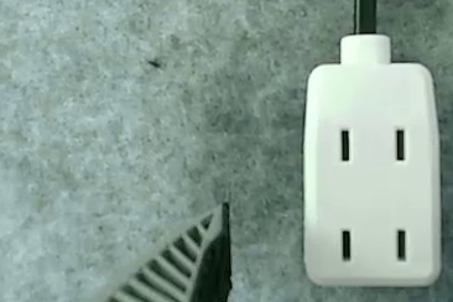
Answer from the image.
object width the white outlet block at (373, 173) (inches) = 1.1
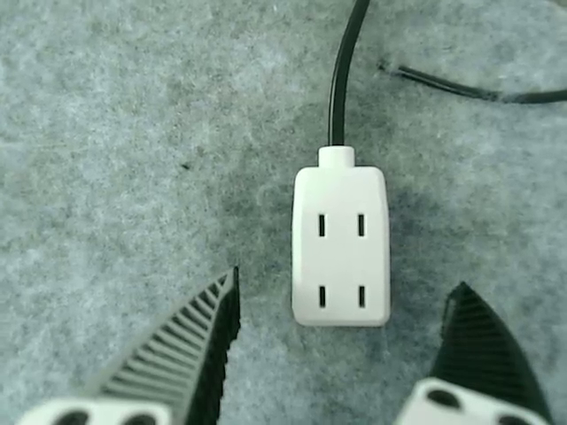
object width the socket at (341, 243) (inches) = 1.1
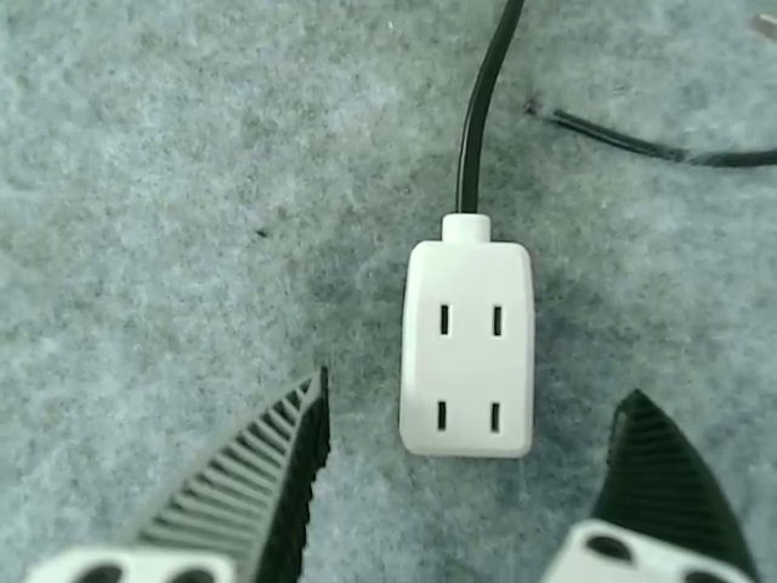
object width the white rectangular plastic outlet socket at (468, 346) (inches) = 1.1
